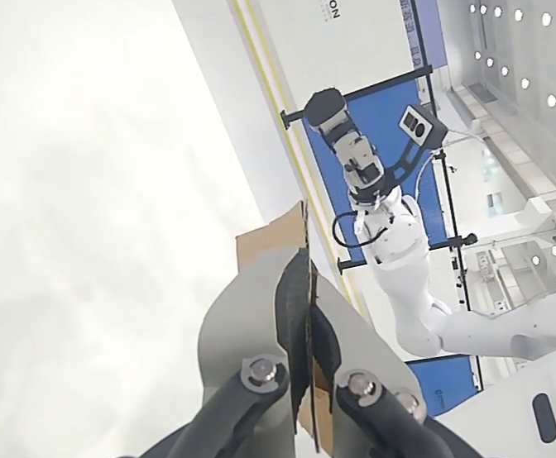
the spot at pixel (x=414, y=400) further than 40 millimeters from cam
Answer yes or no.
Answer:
yes
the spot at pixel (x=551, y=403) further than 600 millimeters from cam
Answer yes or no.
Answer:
no
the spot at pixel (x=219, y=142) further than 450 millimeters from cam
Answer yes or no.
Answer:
yes
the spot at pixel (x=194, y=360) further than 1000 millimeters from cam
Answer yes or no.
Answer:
no
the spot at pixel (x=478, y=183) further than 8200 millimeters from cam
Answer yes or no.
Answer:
no
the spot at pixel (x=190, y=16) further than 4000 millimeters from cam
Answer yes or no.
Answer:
no
